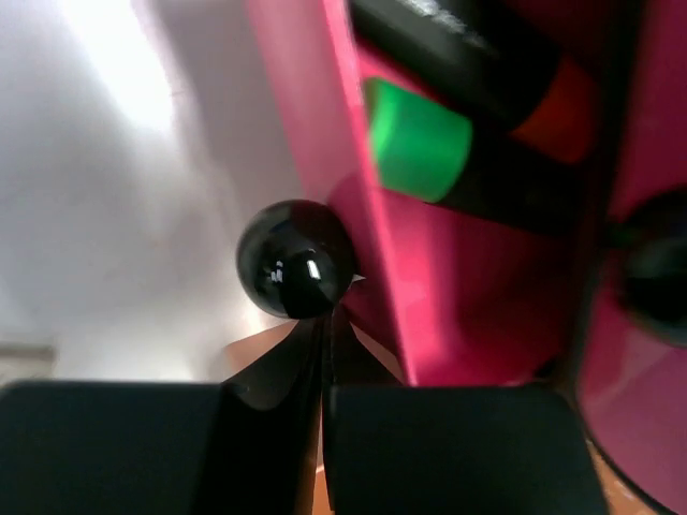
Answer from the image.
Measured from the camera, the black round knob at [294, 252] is 9.7 cm away.
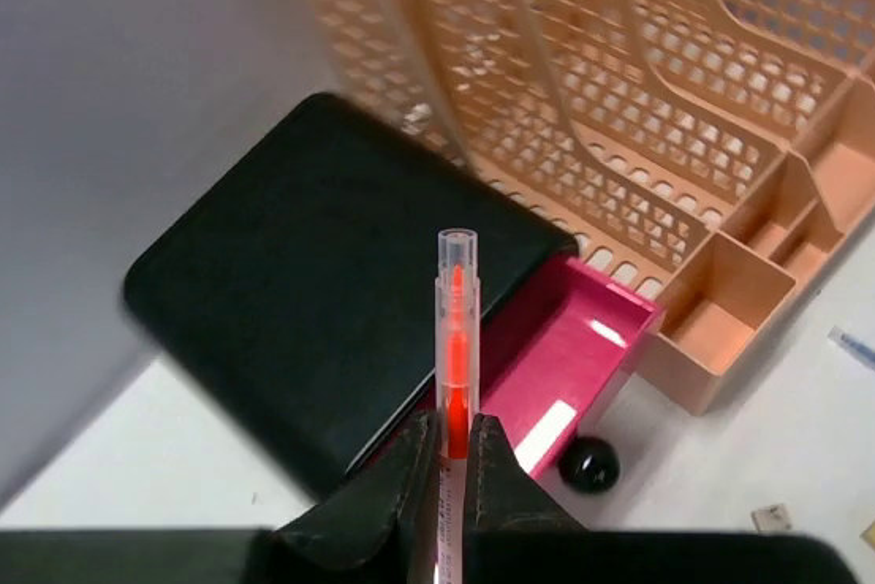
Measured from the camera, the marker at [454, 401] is 13.4 cm away.
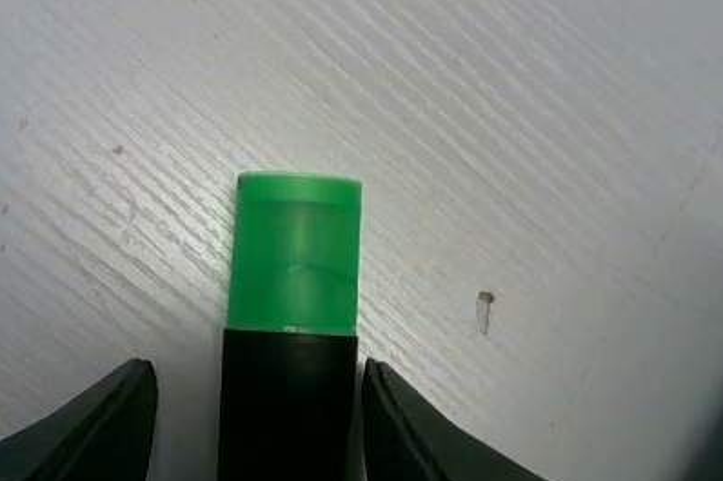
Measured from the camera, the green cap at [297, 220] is 14.1 cm away.
